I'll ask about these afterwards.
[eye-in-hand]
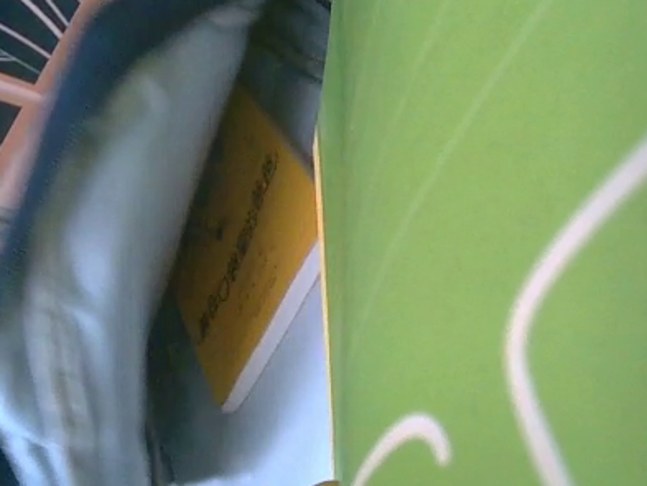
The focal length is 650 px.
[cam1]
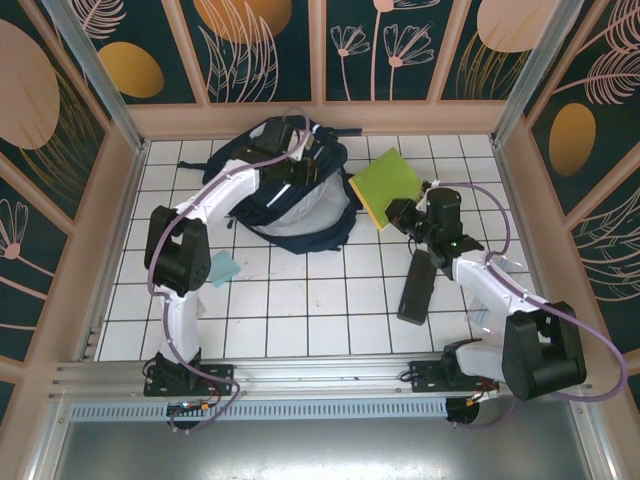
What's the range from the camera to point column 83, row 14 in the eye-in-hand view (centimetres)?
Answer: 56.4 centimetres
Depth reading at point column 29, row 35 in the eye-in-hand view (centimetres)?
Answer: 58.3 centimetres
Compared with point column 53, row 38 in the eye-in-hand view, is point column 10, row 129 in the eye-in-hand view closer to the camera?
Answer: No
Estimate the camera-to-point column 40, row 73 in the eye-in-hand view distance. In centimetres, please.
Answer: 62.6 centimetres
